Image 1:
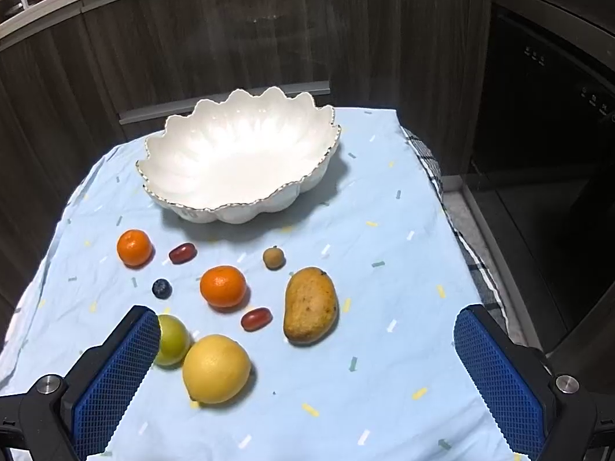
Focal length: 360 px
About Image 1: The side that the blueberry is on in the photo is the left.
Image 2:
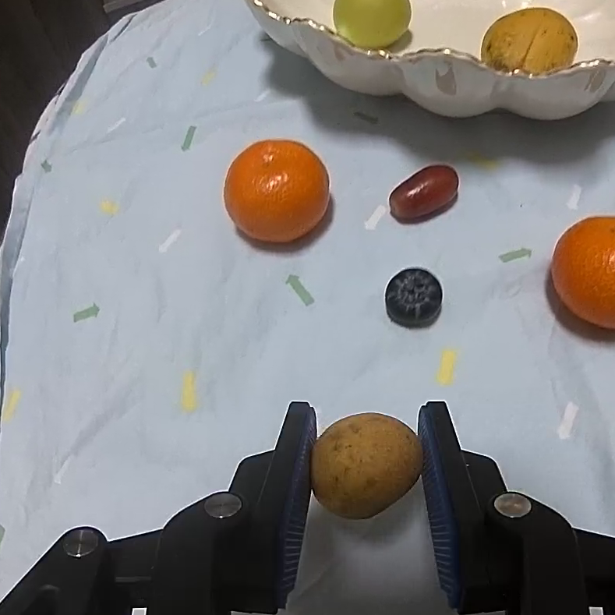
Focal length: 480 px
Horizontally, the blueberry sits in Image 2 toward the right.
